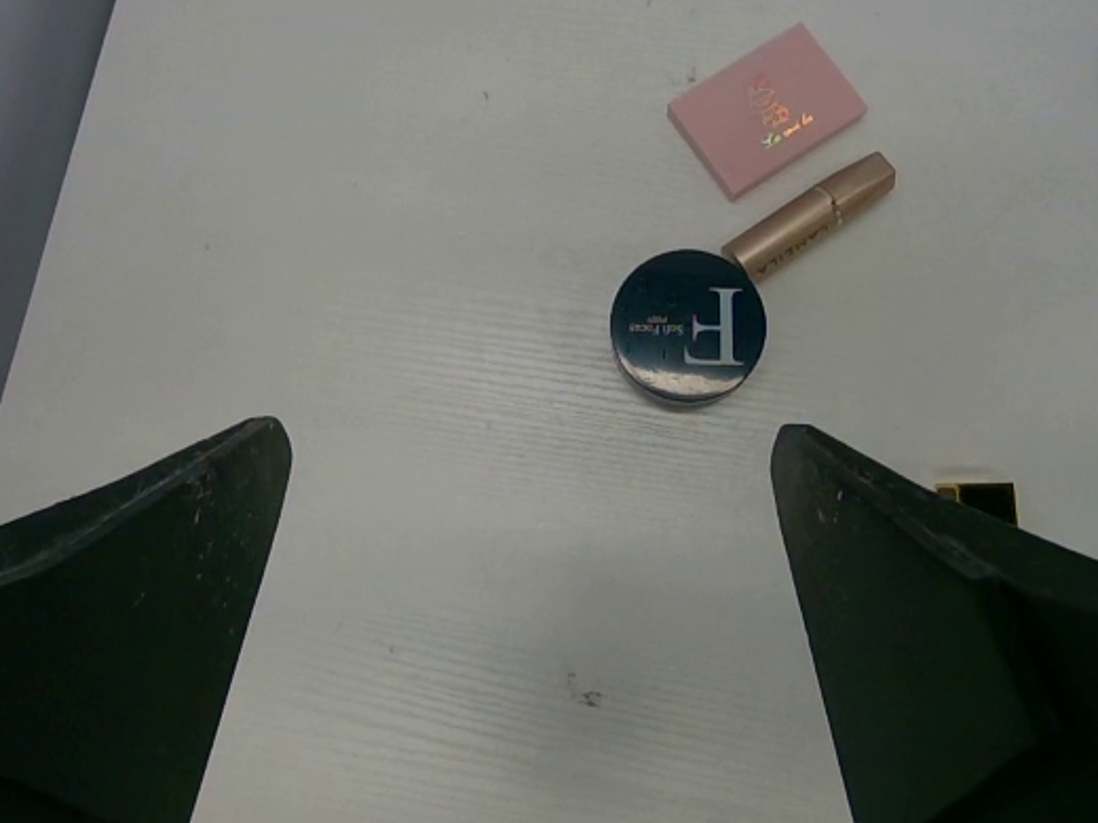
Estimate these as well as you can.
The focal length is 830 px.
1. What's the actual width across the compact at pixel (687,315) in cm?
About 6.2 cm.
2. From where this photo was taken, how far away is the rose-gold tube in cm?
Its depth is about 34.7 cm.
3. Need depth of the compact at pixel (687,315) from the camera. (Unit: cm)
Around 33.4 cm.
